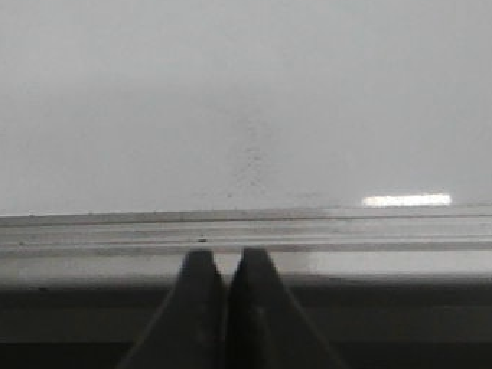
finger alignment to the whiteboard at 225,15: Right 0.002m; up 0.023m.
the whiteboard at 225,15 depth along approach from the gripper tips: 0.104m.
